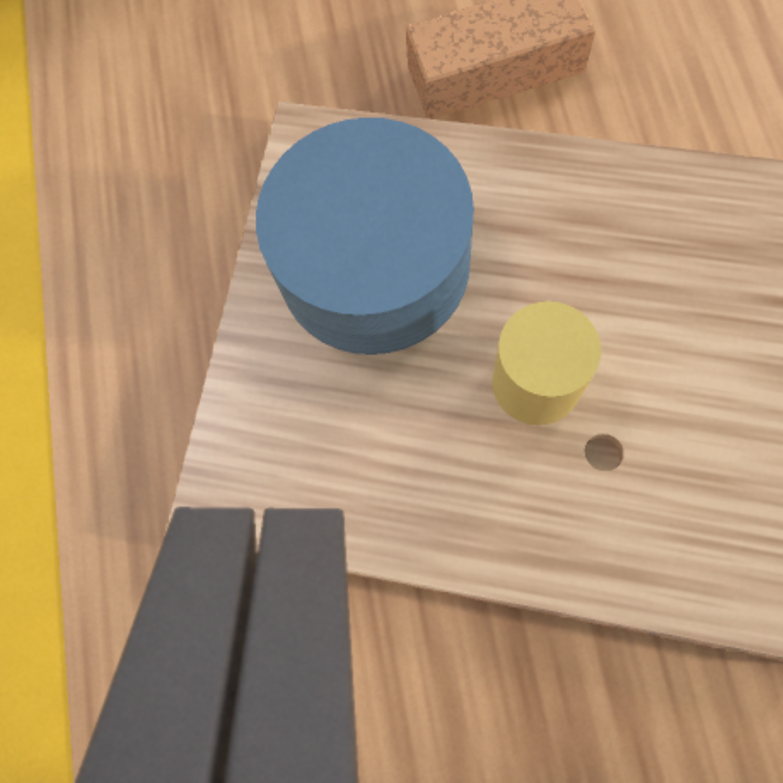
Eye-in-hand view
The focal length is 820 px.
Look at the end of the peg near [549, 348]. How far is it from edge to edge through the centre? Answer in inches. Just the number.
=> 1
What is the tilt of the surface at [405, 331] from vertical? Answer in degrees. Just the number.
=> 0
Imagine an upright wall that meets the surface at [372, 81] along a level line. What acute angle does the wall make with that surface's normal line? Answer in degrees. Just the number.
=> 0
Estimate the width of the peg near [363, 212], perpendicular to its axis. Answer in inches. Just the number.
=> 2
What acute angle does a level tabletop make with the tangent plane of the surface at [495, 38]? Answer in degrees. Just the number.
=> 0
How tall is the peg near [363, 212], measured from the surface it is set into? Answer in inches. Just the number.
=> 1
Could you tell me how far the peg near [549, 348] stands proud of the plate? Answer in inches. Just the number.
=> 1
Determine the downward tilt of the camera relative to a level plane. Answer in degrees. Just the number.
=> 74
